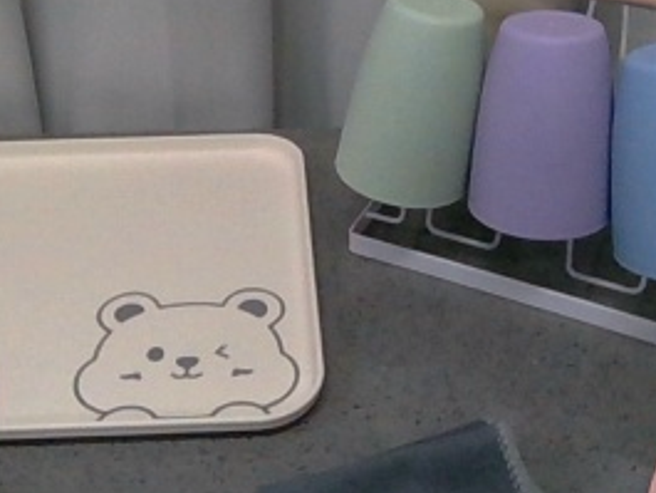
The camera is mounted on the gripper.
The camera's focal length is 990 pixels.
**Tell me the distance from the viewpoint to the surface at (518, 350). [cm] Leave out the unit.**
54.5

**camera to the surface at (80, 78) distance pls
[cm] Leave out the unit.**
71.2

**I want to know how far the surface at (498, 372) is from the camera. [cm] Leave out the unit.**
53.1

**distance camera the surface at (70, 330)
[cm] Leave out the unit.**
55.2

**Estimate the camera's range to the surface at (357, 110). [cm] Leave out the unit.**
55.7

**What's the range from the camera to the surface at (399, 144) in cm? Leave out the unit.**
54.3

